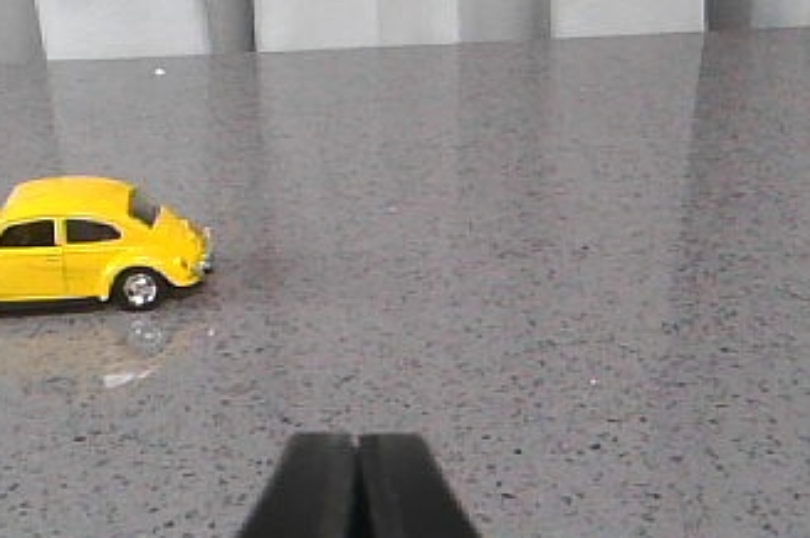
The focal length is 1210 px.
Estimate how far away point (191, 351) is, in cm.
40.1
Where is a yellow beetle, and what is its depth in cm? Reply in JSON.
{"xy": [70, 238], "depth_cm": 42.2}
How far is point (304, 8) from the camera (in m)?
0.744
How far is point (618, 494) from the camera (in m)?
0.318
